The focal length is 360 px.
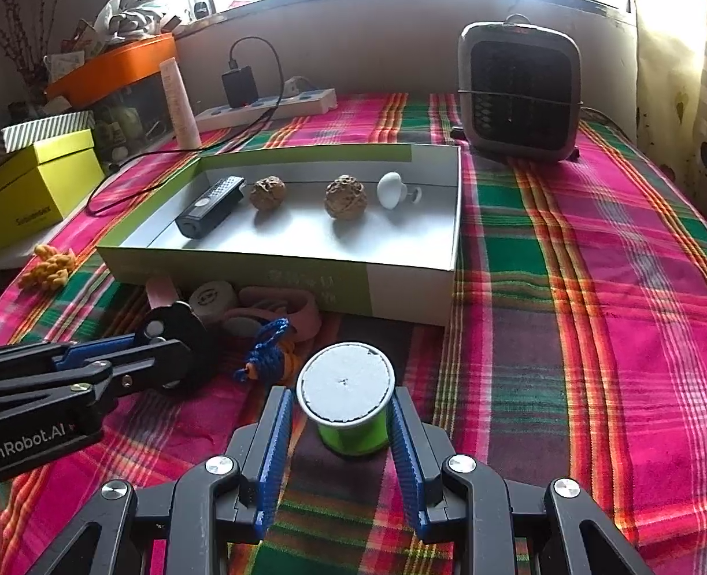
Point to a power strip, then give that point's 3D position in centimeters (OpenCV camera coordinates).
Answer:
(306, 103), at (-6.5, -27.2, 47.1)

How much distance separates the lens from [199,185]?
1.025 ft

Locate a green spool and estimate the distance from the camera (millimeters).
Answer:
(353, 432), 113 millimeters

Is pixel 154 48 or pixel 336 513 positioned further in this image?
pixel 154 48

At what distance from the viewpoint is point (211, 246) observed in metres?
0.246

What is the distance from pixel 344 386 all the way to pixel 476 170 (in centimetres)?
25.0

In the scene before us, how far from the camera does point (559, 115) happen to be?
10.03 inches

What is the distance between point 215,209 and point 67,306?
6.08 inches

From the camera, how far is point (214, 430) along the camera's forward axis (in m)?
0.140

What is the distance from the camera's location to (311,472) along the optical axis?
12.4 cm

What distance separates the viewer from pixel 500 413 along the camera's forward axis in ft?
0.433

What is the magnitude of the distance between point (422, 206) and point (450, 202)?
21 millimetres

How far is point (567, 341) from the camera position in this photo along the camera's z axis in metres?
0.152

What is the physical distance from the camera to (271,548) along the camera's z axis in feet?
0.331

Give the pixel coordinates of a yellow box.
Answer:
[32, 189]

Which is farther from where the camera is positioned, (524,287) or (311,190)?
(311,190)

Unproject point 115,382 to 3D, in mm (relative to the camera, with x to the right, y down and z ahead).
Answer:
(-90, 35, 110)

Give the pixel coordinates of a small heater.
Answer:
[521,88]

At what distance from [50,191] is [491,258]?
0.544 meters

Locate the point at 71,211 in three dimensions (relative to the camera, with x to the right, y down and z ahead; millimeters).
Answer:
(-420, -122, 402)

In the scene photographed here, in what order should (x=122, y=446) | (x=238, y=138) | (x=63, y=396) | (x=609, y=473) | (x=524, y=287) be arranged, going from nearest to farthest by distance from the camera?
(x=63, y=396) < (x=609, y=473) < (x=122, y=446) < (x=524, y=287) < (x=238, y=138)
